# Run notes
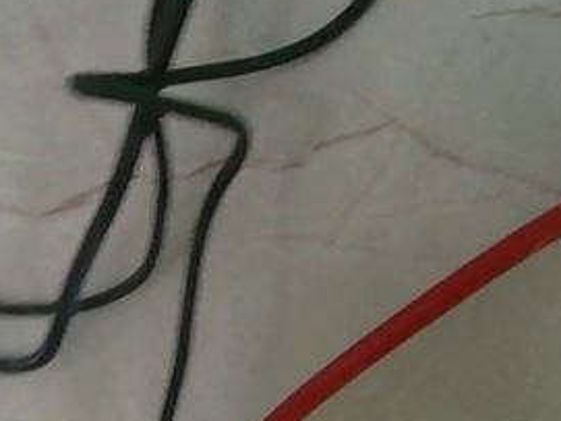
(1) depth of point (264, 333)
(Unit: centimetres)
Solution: Looks like 10.7 centimetres.
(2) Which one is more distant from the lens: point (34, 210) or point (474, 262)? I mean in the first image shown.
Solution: I'd go with point (34, 210).
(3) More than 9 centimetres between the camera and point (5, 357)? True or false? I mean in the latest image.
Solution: True.
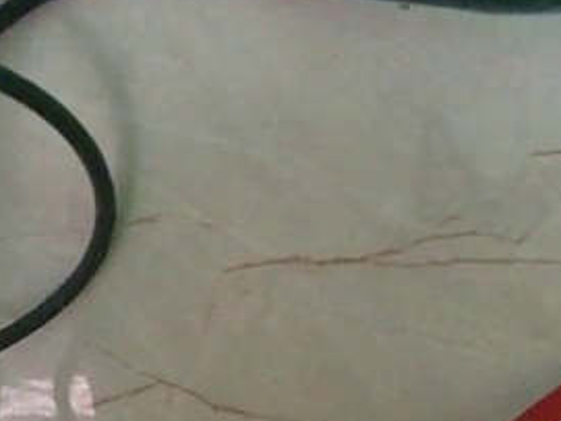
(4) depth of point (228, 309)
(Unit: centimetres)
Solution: That's 7.6 centimetres.
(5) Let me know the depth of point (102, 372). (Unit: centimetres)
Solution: 8.1 centimetres from the camera.
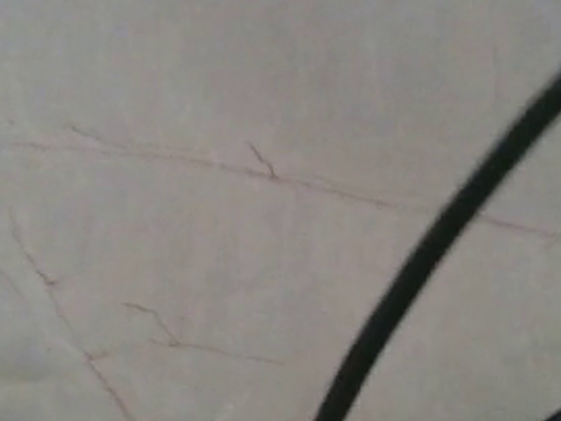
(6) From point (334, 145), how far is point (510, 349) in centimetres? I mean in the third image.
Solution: About 4.0 centimetres apart.
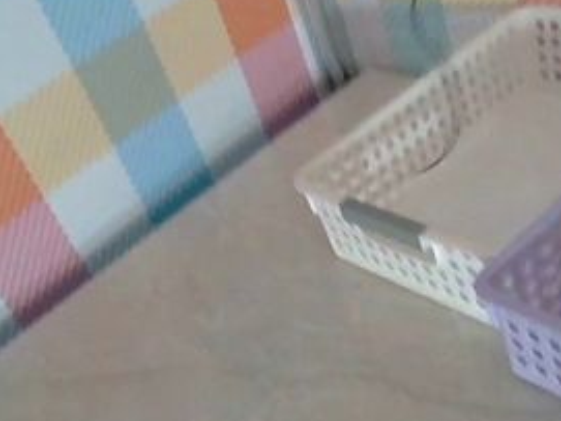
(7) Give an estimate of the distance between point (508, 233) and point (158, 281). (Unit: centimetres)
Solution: About 31.1 centimetres.
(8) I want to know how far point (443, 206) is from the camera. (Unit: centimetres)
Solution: That's 67.7 centimetres.
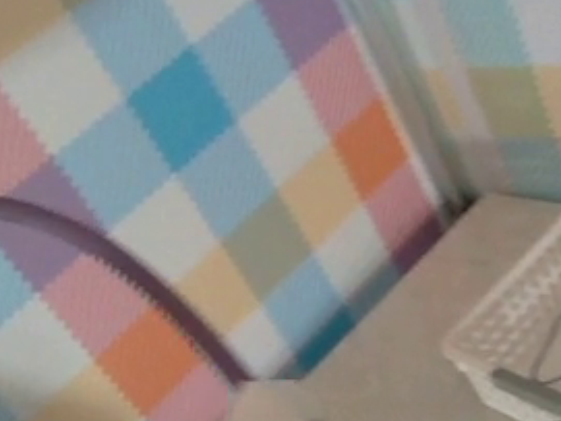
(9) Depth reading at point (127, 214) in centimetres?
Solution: 77.8 centimetres from the camera.
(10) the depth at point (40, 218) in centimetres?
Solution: Estimated at 72.7 centimetres.
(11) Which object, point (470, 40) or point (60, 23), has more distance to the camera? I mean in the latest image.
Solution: I'd go with point (470, 40).
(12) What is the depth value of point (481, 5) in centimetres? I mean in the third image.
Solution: Around 12.6 centimetres.
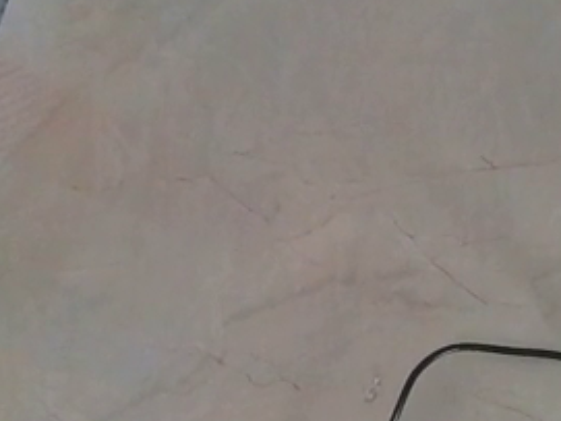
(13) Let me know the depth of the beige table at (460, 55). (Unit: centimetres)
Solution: About 32.5 centimetres.
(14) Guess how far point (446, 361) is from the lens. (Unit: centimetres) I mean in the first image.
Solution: About 9.8 centimetres from the camera.
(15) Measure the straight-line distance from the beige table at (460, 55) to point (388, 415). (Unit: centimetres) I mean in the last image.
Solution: Roughly 14.2 centimetres.
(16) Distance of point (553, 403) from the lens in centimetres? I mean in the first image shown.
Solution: 9.4 centimetres or so.
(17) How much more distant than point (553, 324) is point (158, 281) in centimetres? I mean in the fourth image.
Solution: 31.1 centimetres, approximately.
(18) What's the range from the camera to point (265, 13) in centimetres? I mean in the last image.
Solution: I'd say 42.9 centimetres.
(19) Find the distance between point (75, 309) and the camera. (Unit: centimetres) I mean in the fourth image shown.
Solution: Maybe 74.6 centimetres.
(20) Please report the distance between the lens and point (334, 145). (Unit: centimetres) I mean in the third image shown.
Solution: It's 12.5 centimetres away.
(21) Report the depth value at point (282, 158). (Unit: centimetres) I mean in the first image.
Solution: Maybe 10.3 centimetres.
